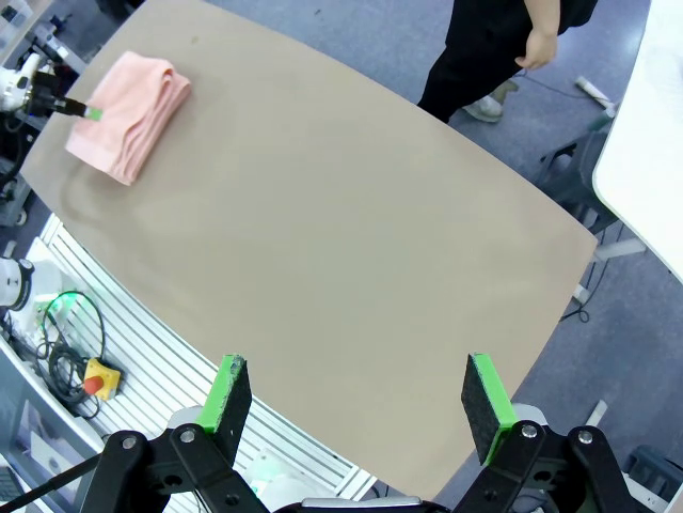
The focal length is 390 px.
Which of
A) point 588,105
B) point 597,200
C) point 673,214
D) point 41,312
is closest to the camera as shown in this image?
point 673,214

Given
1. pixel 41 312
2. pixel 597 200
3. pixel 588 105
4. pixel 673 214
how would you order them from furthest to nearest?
pixel 588 105, pixel 597 200, pixel 41 312, pixel 673 214

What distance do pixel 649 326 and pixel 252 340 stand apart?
1.869 metres

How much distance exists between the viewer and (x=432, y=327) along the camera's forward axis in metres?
0.643

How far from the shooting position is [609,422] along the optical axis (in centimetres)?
143.5

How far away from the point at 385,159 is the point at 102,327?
0.759 meters

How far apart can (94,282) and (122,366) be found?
21.8 cm

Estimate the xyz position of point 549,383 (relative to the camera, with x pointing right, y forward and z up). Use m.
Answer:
(0.902, 1.476, -0.525)

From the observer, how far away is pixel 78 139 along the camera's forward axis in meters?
0.661

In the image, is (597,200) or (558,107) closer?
(597,200)

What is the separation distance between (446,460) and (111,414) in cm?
78.4

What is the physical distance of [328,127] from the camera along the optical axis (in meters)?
0.685

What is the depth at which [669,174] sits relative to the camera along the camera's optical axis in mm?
651

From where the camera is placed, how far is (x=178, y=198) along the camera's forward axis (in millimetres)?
684

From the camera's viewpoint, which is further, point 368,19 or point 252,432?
point 368,19

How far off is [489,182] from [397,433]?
1.573 ft

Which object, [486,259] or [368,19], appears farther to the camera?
[368,19]

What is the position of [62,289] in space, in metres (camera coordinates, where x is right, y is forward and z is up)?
(-0.725, 0.811, -0.067)

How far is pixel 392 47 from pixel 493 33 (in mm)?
1103

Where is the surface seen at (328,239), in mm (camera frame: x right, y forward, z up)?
(-26, 665, 40)

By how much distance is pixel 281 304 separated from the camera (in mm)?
657

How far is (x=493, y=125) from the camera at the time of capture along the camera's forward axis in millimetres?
1624

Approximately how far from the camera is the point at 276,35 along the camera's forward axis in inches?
28.10
